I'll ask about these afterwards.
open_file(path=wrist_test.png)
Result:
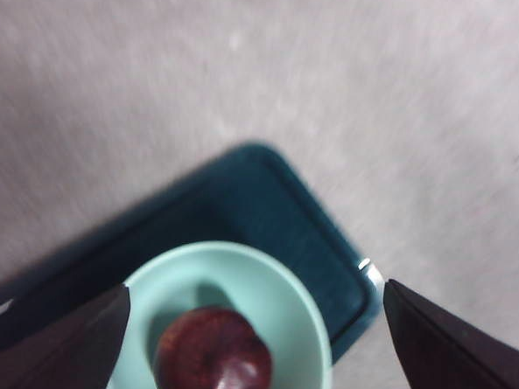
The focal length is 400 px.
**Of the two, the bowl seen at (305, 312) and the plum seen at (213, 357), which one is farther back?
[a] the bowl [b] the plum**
[a] the bowl

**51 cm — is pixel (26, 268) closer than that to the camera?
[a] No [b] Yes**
[b] Yes

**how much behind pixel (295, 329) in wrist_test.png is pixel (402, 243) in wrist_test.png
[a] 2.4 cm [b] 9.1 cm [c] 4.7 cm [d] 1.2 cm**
[b] 9.1 cm

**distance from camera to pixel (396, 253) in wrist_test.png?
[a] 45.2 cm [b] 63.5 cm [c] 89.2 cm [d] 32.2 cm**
[d] 32.2 cm

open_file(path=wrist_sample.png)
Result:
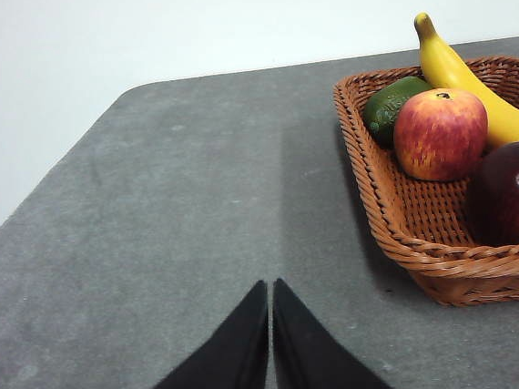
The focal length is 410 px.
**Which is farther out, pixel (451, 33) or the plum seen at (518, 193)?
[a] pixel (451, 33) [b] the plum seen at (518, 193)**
[a] pixel (451, 33)

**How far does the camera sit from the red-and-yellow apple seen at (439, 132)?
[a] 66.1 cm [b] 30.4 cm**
[b] 30.4 cm

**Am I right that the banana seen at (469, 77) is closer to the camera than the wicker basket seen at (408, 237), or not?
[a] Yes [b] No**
[b] No

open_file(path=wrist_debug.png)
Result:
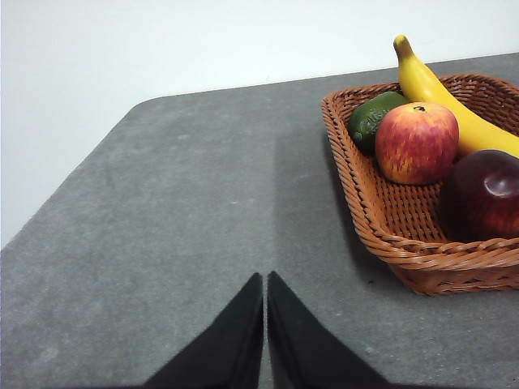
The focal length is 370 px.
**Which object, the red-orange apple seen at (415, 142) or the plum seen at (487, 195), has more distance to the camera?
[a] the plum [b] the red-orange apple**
[b] the red-orange apple

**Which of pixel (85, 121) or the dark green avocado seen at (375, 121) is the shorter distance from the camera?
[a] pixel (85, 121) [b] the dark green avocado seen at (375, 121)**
[b] the dark green avocado seen at (375, 121)

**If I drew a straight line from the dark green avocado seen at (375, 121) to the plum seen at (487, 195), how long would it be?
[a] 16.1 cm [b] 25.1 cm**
[a] 16.1 cm

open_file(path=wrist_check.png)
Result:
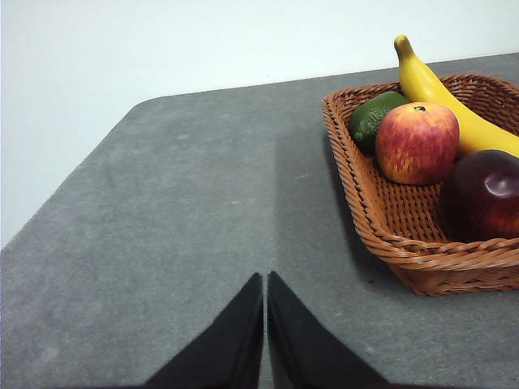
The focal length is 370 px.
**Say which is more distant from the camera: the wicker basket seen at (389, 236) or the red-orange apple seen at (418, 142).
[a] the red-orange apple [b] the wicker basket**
[a] the red-orange apple

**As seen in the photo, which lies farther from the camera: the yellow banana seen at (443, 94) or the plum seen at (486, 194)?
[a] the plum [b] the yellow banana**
[b] the yellow banana

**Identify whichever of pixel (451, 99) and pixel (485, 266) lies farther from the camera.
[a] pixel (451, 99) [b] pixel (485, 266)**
[a] pixel (451, 99)

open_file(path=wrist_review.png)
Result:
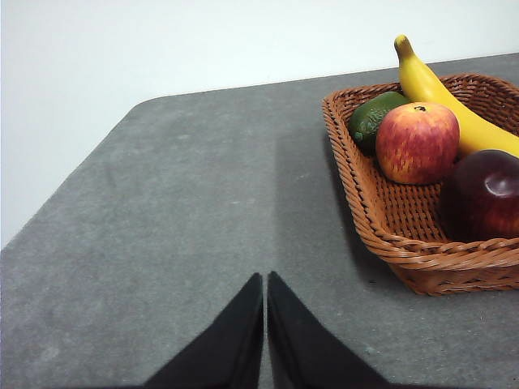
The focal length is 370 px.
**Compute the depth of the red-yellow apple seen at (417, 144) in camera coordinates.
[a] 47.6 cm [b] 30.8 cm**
[b] 30.8 cm

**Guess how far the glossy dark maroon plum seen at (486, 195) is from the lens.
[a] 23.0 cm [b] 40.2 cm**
[a] 23.0 cm

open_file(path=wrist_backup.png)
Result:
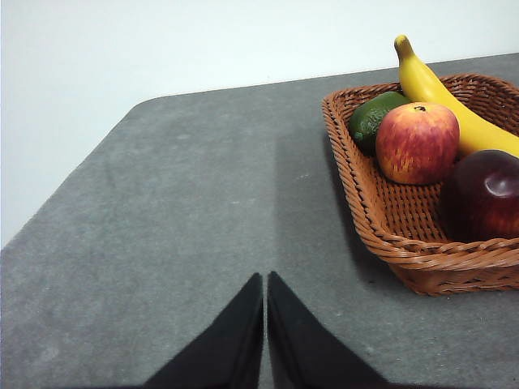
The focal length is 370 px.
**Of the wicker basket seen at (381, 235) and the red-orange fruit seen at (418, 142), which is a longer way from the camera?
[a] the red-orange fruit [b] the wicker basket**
[a] the red-orange fruit

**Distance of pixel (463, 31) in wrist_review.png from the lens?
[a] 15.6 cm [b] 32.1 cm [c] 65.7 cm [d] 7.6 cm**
[c] 65.7 cm

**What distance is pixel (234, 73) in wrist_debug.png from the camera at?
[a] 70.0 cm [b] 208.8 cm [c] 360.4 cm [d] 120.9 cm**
[a] 70.0 cm

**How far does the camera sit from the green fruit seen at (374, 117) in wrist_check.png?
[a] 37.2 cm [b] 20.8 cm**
[a] 37.2 cm

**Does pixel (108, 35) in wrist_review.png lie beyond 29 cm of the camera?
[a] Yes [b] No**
[a] Yes

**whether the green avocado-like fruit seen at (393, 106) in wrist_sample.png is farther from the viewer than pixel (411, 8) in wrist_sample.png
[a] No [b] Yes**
[a] No

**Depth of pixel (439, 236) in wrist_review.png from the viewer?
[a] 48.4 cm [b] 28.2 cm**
[b] 28.2 cm

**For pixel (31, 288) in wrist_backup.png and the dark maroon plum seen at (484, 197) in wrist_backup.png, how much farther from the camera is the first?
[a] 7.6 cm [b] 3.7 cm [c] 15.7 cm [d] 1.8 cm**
[a] 7.6 cm

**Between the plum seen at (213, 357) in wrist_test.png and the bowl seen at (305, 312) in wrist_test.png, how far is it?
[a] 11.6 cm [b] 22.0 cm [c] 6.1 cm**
[c] 6.1 cm

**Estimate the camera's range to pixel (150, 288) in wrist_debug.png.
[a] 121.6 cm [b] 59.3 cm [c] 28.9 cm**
[c] 28.9 cm

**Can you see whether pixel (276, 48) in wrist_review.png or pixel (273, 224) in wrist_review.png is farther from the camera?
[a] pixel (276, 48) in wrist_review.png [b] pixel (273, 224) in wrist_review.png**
[a] pixel (276, 48) in wrist_review.png

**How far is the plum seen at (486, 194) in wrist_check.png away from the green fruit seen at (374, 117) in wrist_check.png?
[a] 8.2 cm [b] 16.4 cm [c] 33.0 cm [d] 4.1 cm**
[b] 16.4 cm

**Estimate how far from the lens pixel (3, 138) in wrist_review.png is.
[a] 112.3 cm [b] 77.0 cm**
[b] 77.0 cm

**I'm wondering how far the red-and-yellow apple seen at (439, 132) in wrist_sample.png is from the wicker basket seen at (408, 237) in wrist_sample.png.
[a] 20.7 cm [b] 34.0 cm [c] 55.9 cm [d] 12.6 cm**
[d] 12.6 cm

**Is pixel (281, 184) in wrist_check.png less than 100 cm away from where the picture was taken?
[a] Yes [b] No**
[a] Yes

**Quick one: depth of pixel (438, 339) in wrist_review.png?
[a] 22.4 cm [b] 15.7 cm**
[a] 22.4 cm

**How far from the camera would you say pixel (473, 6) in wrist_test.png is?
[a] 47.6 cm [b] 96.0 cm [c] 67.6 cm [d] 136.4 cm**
[a] 47.6 cm

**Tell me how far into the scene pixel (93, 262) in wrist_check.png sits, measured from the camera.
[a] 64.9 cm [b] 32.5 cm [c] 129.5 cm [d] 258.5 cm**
[b] 32.5 cm

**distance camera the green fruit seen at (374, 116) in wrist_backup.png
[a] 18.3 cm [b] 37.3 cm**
[b] 37.3 cm

